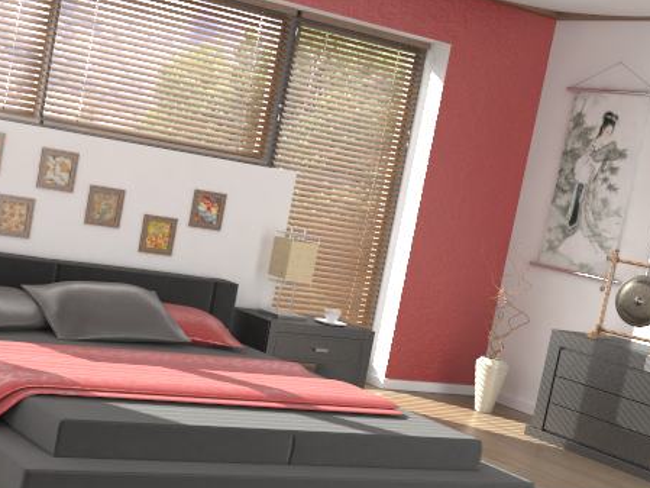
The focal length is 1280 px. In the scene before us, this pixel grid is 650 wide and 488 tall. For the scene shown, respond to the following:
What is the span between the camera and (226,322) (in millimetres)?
6834

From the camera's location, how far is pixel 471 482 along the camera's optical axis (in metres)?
4.88

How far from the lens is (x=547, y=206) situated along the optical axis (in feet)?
26.7

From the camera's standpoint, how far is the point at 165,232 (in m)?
6.74

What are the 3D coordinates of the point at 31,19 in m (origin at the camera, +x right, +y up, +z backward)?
(-1.48, 1.13, -6.43)

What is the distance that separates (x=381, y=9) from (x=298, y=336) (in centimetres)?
199

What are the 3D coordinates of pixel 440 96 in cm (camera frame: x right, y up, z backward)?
(68, 87, -784)

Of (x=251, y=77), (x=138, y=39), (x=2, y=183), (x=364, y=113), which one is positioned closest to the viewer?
(x=2, y=183)

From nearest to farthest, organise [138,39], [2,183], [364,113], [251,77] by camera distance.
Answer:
[2,183]
[138,39]
[251,77]
[364,113]

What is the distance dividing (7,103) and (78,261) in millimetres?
873

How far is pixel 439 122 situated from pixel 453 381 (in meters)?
1.66

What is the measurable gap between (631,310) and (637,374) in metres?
0.46

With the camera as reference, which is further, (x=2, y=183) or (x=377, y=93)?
(x=377, y=93)

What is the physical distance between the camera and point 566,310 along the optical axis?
7930 millimetres

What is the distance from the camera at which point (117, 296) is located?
19.1ft

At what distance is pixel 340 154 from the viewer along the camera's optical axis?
25.5ft

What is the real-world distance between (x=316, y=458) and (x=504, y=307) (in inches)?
154

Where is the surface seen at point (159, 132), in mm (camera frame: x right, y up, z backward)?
(-892, 604, -6937)

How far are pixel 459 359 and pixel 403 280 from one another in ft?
2.43

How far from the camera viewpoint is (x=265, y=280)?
23.5ft

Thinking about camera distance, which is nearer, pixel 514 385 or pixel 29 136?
pixel 29 136

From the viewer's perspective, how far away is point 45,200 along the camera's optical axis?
20.7ft
